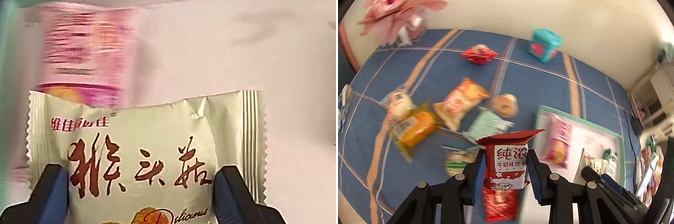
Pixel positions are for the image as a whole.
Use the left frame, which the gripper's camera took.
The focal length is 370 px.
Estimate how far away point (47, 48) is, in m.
0.191
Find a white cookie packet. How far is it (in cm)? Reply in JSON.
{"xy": [145, 164], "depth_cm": 11.5}
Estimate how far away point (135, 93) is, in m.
0.209
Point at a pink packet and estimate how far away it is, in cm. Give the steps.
Position in the image: (88, 50)
Edge pixels: (42, 50), (134, 59)
Size in the image = √((134 − 42)² + (59 − 50)²) = 92 px
Physical size ≈ 4.9 cm
Distance = focal length × physical size ÷ size in the image = 370 × 4.9 ÷ 92 = 19.7 cm
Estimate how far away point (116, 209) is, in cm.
11.1
